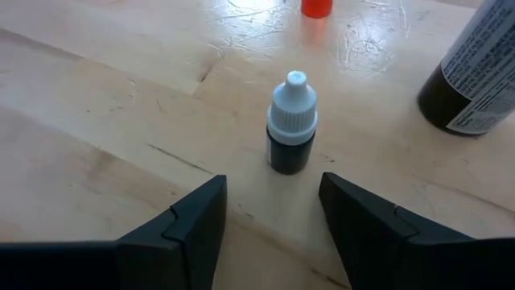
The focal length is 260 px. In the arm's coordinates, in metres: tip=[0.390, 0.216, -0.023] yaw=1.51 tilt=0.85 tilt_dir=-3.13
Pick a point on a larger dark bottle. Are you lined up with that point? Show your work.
Larger dark bottle: at (475, 72)
Spot straight below the gripper: (281, 188)
Offset right in the image ~ 0.070 m
Offset up in the image ~ 0.031 m
Image right, in the arm's axes = (cos(yaw), sin(yaw)) = (cos(1.51), sin(1.51)) = (0.061, 0.998)
Image up, in the arm's axes = (-sin(yaw), cos(yaw)) = (-0.998, 0.061)
Move = offset right * image right + offset up * image up = 0.070 * (0.061, 0.998) + 0.031 * (-0.998, 0.061) = (-0.027, 0.072) m
Target = tip + move = (0.390, 0.216) + (-0.027, 0.072) = (0.363, 0.288) m
Distance to move = sqrt((-0.027)**2 + 0.072**2) = 0.077 m
Lined up (within 0.02 m)? 0.077 >= 0.02, so no
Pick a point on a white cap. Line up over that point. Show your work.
White cap: at (290, 121)
Spot straight below the gripper: (281, 188)
Offset right in the image ~ 0.003 m
Offset up in the image ~ 0.007 m
Image right, in the arm's axes = (cos(yaw), sin(yaw)) = (cos(1.51), sin(1.51)) = (0.061, 0.998)
Image up, in the arm's axes = (-sin(yaw), cos(yaw)) = (-0.998, 0.061)
Move = offset right * image right + offset up * image up = 0.003 * (0.061, 0.998) + 0.007 * (-0.998, 0.061) = (-0.007, 0.003) m
Target = tip + move = (0.390, 0.216) + (-0.007, 0.003) = (0.383, 0.219) m
Distance to move = sqrt((-0.007)**2 + 0.003**2) = 0.008 m
Lined up to begin with (within 0.02 m)? 0.008 < 0.02, so yes
